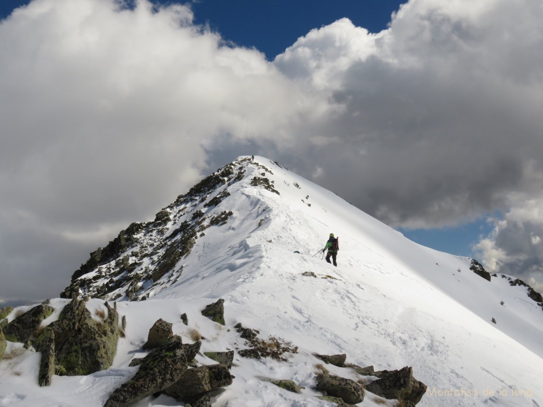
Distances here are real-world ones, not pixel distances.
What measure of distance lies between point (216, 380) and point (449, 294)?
3486 cm

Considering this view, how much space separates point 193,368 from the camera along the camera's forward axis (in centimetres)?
731

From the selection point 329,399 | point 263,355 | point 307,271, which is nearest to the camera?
point 329,399

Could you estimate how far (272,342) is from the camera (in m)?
11.2

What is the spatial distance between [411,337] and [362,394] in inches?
282

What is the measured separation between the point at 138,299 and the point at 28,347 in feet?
63.7

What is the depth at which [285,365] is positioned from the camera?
32.5 ft

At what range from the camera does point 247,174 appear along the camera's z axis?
167 feet

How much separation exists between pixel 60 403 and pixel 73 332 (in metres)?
1.97

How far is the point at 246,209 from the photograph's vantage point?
36625 millimetres

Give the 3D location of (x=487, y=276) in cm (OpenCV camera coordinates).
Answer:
(3018, 1018, 4991)

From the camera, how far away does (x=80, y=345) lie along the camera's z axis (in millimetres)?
7664

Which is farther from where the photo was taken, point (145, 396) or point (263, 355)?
point (263, 355)

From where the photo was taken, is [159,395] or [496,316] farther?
[496,316]

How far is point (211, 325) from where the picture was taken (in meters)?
11.3

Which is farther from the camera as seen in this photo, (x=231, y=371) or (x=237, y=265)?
(x=237, y=265)

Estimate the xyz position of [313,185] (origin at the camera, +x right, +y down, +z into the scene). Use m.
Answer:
(7.26, -3.06, 61.56)

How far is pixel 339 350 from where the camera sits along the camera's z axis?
12.6 m

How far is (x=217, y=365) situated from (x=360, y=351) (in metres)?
7.06

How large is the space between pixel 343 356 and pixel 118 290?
31.2 m

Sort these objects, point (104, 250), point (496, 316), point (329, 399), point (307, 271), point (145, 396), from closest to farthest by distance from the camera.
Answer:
1. point (145, 396)
2. point (329, 399)
3. point (307, 271)
4. point (496, 316)
5. point (104, 250)

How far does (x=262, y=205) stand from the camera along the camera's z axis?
3528 centimetres

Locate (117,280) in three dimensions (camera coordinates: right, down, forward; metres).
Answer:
(-17.18, 8.58, 40.00)
